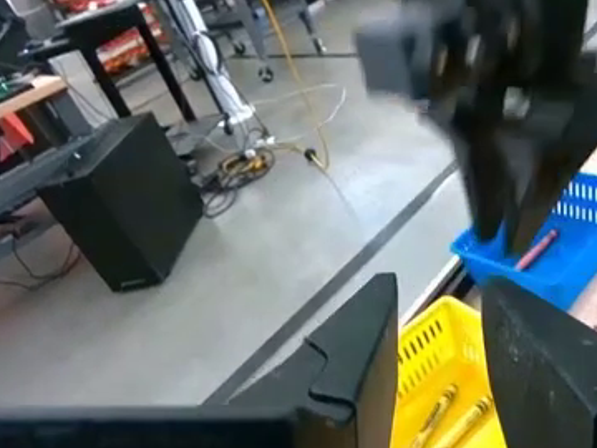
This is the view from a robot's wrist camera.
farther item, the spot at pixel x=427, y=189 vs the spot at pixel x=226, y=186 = The spot at pixel x=226, y=186
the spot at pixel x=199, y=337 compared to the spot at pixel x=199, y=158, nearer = The spot at pixel x=199, y=337
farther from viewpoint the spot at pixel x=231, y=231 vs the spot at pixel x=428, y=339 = The spot at pixel x=231, y=231
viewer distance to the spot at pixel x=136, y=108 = 4.4 m
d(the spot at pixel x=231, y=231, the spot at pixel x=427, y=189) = 0.9 m
